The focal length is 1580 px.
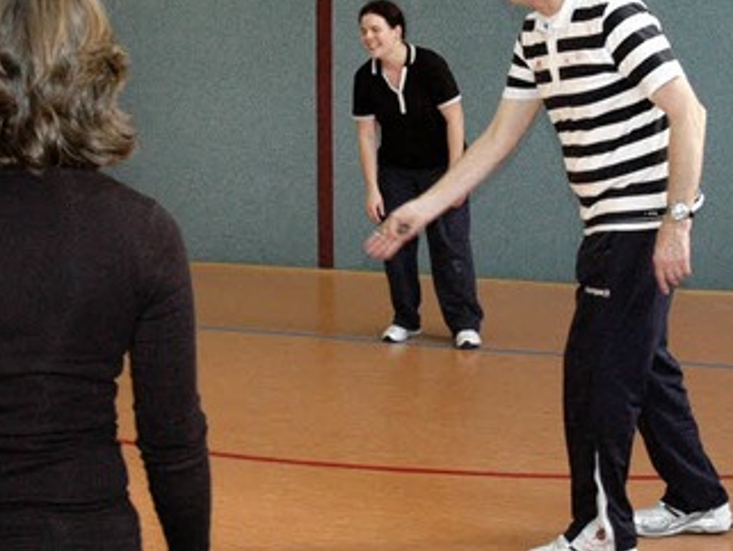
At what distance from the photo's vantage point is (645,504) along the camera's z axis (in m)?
4.53

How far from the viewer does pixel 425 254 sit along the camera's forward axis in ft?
28.8

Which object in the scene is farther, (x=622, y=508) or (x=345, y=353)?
(x=345, y=353)

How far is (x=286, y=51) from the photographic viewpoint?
9.10m

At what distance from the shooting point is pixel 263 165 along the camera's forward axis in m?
9.24

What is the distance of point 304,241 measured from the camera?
918cm

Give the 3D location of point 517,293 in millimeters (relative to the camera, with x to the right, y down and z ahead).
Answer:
(782, 95, 8265)

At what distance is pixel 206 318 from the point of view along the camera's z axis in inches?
297

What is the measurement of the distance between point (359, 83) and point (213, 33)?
2.58 m

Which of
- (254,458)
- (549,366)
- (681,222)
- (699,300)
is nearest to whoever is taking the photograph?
(681,222)

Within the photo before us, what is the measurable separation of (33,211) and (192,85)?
770cm

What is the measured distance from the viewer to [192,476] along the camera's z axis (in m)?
1.82

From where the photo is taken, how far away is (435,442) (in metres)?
5.21

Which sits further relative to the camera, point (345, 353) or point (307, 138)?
point (307, 138)

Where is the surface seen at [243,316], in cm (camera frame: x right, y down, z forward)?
(-59, 20, 759)

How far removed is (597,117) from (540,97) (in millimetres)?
266

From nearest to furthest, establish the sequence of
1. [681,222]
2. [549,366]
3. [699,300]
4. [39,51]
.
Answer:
[39,51] < [681,222] < [549,366] < [699,300]

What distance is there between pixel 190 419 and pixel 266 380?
4383 mm

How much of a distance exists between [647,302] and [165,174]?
6042mm

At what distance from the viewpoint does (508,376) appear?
6.21 m

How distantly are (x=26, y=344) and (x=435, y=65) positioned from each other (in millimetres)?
5131

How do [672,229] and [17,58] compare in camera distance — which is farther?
[672,229]

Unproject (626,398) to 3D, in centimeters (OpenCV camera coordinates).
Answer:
(62, 29, 381)
